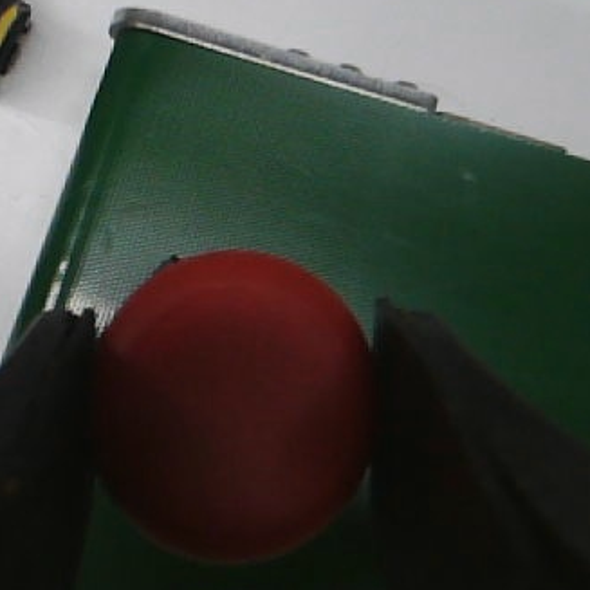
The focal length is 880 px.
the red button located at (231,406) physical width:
1.5 in.
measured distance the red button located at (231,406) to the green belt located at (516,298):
4.3 in.
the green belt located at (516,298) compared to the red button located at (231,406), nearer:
The red button.
